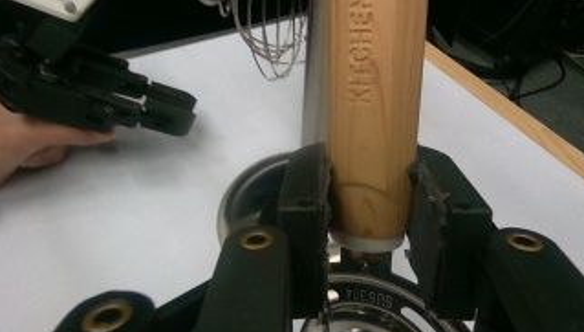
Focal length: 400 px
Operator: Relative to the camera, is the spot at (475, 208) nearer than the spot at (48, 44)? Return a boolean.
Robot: true
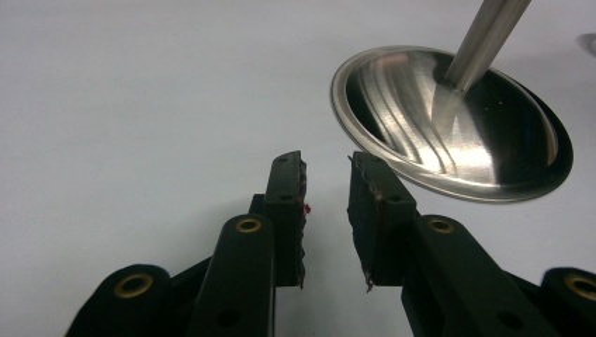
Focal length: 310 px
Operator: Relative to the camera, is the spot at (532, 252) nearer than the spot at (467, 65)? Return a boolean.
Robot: true
